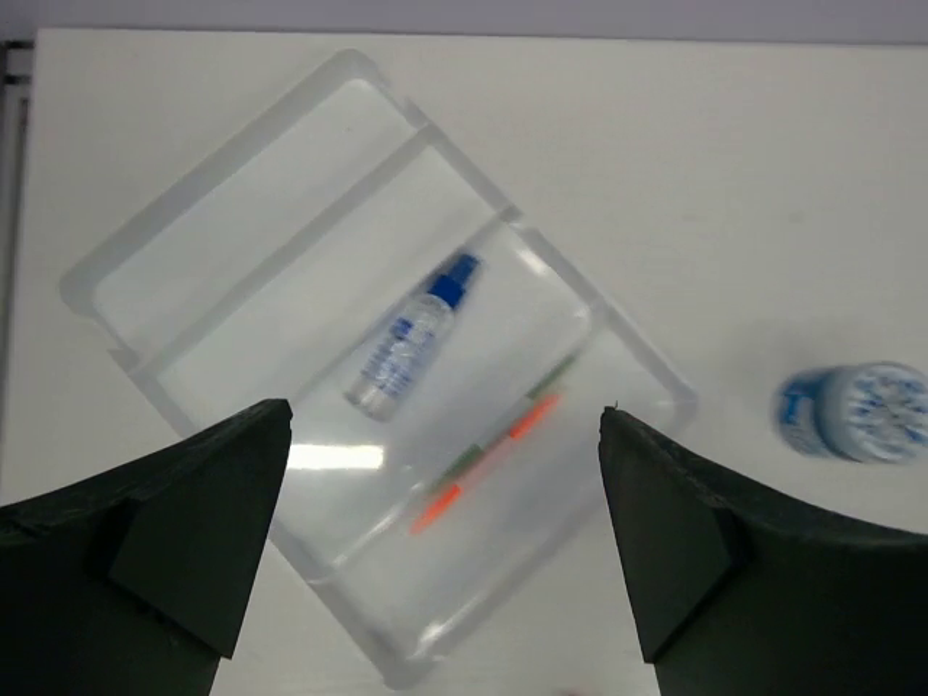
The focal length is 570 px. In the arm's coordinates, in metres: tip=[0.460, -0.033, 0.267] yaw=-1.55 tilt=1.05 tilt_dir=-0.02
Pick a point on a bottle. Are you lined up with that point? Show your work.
Bottle: at (408, 348)
Going straight down, the gripper lands at: (431, 435)
Gap right in the image: about -0.017 m
Gap up in the image: about 0.059 m
Image right, in the arm's axes = (cos(yaw), sin(yaw)) = (cos(-1.55), sin(-1.55)) = (0.021, -1.000)
Image up, in the arm's axes = (-sin(yaw), cos(yaw)) = (1.000, 0.021)
Move = gap right * image right + gap up * image up = -0.017 * (0.021, -1.000) + 0.059 * (1.000, 0.021) = (0.059, 0.018) m
Goal = tip + move = (0.460, -0.033) + (0.059, 0.018) = (0.519, -0.015) m
Distance to move = sqrt(0.059^2 + 0.018^2) = 0.062 m
Lined up (within 0.02 m)? 0.062 >= 0.02, so no
